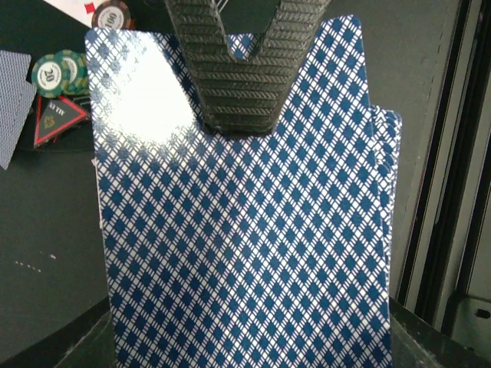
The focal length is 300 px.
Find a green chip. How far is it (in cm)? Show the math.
Pixel: (50, 77)
Opposite edges: (50, 54), (50, 97)
Size in pixels = 97 − 54 = 43 px
Actual size ≈ 4.0 cm
Distance = focal length × actual size ÷ size in pixels = 300 × 4.0 ÷ 43 = 27.9 cm
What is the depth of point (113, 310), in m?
0.068
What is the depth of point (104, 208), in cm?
7.0
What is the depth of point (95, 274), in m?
0.287
